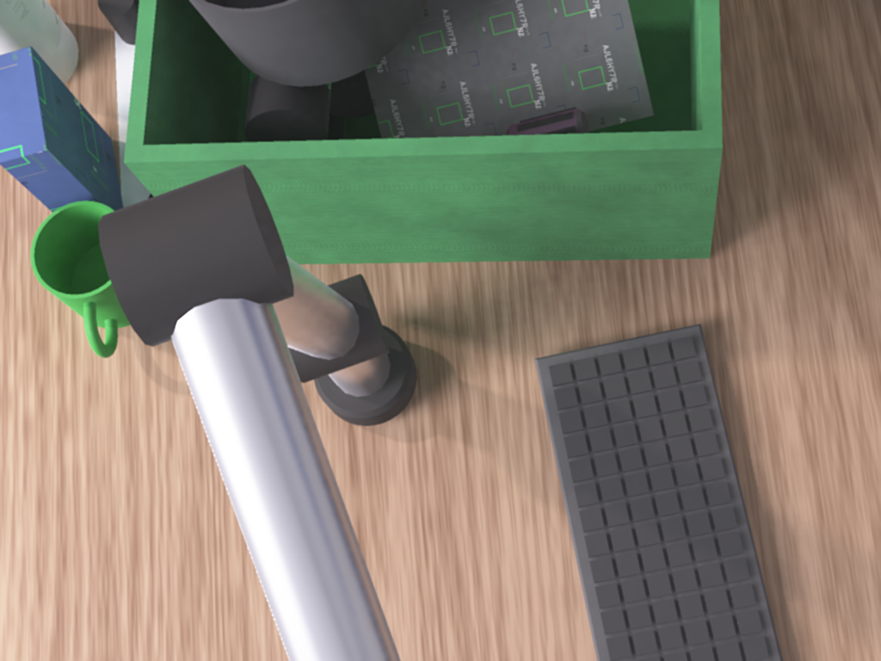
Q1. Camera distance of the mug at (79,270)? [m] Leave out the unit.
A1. 1.23

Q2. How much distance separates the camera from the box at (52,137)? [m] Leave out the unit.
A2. 1.09

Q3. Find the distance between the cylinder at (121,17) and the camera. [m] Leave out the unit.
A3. 1.24

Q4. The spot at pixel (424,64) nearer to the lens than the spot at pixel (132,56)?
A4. Yep.

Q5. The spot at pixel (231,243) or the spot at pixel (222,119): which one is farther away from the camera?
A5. spot at pixel (222,119)

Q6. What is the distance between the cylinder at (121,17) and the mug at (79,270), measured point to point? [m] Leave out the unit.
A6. 0.21

